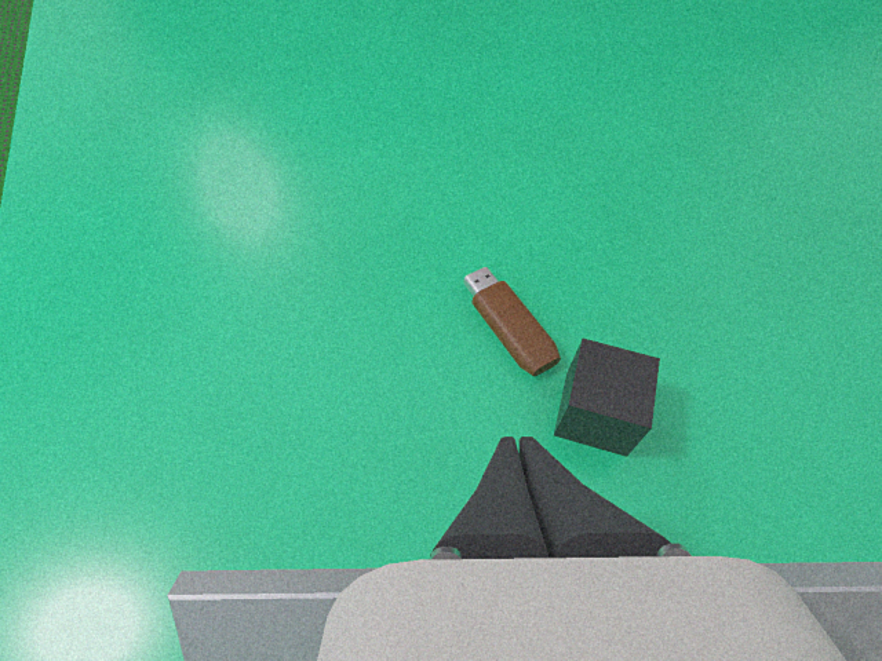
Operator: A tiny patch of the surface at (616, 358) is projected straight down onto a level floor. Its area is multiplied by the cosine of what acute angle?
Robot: ~0°
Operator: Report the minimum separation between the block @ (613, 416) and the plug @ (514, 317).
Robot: ~0.5 cm
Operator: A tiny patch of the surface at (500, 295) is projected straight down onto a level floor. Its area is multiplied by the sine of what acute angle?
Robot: ~89°
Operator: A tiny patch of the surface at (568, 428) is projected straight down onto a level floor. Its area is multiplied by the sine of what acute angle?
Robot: ~0°
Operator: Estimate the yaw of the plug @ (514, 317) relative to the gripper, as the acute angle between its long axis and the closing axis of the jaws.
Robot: ~60°
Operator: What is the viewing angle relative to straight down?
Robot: ~32°
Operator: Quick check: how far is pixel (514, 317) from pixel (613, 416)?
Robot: ~6.0 cm
